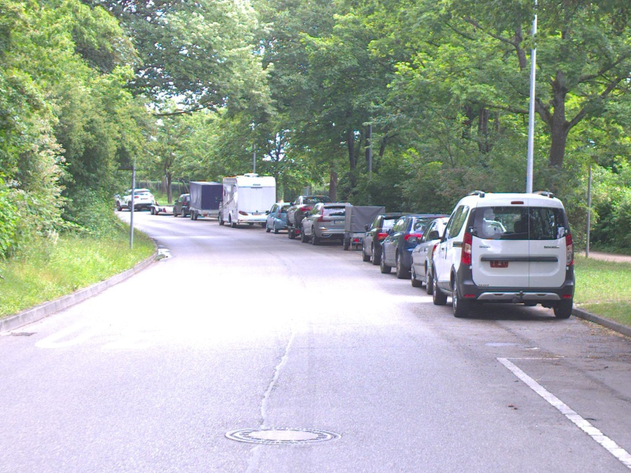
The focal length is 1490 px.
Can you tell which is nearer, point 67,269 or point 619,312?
point 619,312

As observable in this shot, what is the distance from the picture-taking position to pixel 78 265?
27.6 meters

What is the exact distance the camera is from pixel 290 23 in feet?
204

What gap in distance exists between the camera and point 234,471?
8.86 meters

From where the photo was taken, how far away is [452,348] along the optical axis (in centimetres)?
1667

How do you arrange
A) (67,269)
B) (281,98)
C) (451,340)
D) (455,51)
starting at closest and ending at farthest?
1. (451,340)
2. (67,269)
3. (455,51)
4. (281,98)

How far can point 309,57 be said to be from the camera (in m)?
61.6

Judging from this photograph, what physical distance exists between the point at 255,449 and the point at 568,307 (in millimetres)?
12591

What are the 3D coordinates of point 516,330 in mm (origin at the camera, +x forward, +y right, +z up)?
(19498, 2644, -1230)

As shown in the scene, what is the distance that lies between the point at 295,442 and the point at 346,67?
141 ft

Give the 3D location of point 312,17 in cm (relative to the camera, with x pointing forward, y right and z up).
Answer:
(6247, -14, 914)

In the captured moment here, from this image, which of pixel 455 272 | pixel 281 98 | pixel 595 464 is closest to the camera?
pixel 595 464

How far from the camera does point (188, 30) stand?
4752 centimetres

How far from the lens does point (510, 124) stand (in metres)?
45.4

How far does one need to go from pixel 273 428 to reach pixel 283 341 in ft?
22.4

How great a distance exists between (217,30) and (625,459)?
39.9 m

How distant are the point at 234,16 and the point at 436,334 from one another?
3282 cm

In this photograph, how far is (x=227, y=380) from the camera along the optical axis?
13361 mm

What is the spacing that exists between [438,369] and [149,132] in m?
26.6

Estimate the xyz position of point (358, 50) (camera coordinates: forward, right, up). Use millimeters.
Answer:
(52309, 1515, 6503)

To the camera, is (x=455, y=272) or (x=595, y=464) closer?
(x=595, y=464)

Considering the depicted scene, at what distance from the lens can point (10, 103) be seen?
69.5ft

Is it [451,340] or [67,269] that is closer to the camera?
[451,340]
